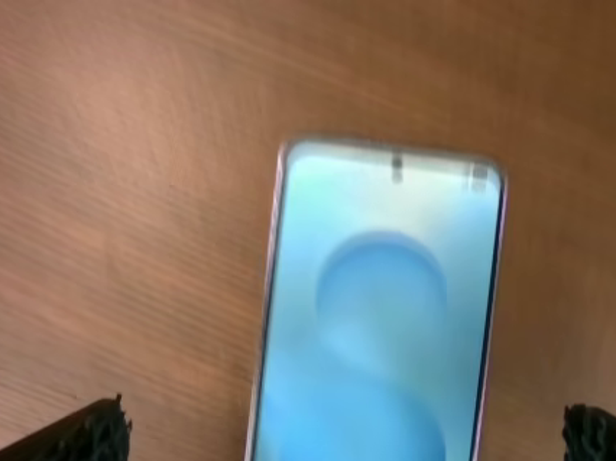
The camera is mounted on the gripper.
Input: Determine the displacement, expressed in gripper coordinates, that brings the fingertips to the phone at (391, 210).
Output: right: 1.2 cm, up: 2.2 cm, forward: 6.7 cm
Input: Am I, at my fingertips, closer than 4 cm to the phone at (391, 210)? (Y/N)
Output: N
